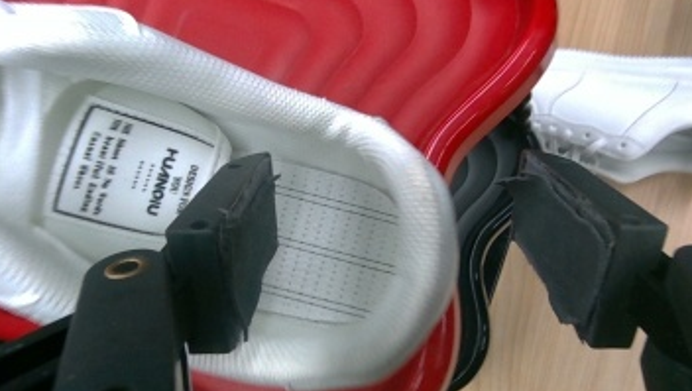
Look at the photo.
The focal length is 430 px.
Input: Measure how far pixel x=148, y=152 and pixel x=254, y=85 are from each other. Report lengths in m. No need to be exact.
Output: Roughly 0.05 m
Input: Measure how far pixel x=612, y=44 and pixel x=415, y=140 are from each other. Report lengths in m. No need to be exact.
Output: Roughly 0.43 m
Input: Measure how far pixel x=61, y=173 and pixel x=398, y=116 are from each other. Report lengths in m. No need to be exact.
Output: Roughly 0.14 m
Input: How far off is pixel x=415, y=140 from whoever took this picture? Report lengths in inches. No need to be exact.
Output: Roughly 8 in
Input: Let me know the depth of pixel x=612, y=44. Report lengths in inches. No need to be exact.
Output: Roughly 19 in
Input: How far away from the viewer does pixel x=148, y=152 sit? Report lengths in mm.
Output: Roughly 154 mm
